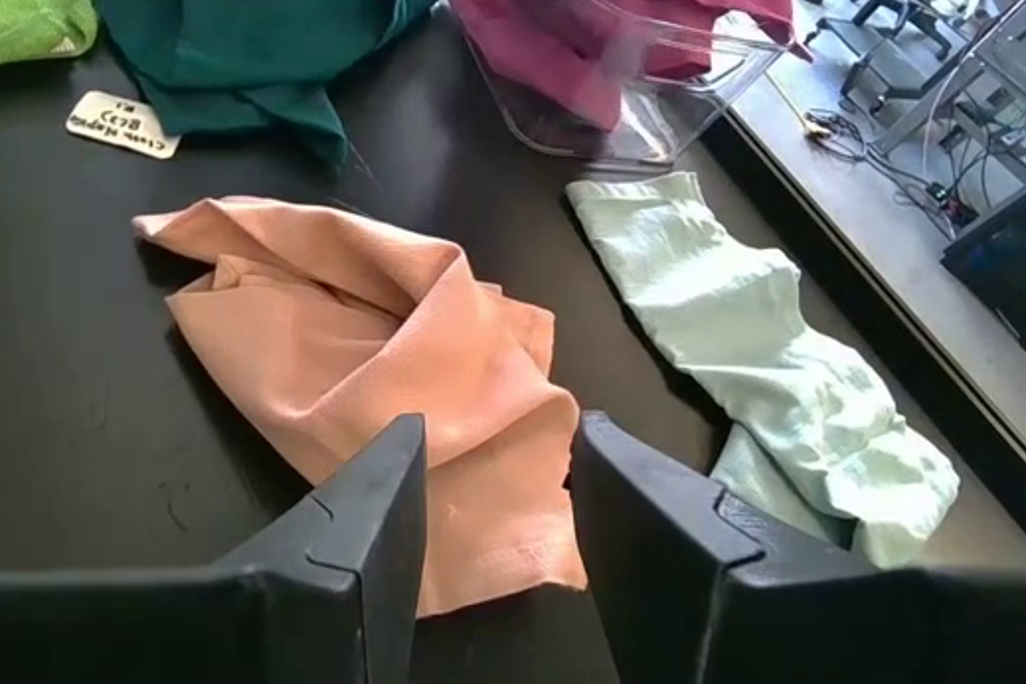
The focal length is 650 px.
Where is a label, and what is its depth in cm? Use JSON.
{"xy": [121, 123], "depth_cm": 31.3}
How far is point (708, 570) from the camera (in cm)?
6.1
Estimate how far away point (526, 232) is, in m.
0.374
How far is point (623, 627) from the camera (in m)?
0.083
